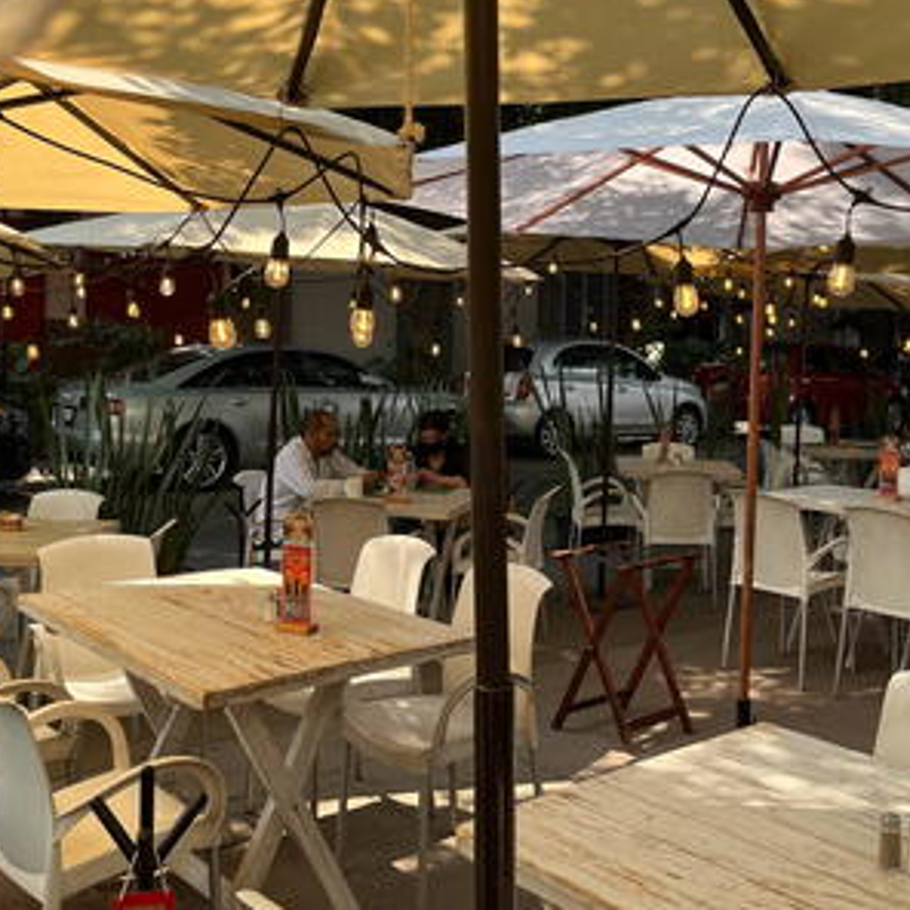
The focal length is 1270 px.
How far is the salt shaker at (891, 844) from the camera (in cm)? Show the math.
Edge pixels: (891, 810), (890, 870)
Actual span ≈ 12.3 cm
Apparent span = √((891 - 890)² + (870 - 810)²) = 60 px
Depth = focal length · actual span / apparent span = 1270 · 12.3 / 60 = 260.4 cm
